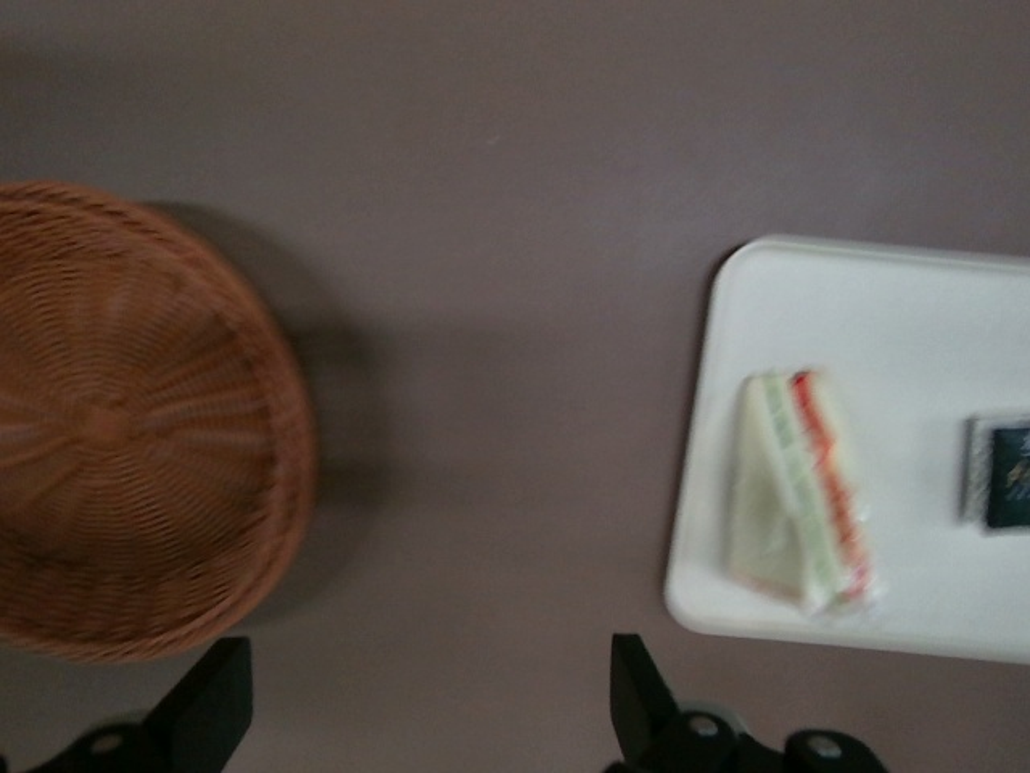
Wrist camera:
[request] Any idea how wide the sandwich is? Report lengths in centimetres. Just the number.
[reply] 8.2
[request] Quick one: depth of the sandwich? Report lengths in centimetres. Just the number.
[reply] 41.1
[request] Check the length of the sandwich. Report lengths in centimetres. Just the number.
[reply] 16.1
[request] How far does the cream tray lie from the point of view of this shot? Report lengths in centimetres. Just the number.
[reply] 39.1
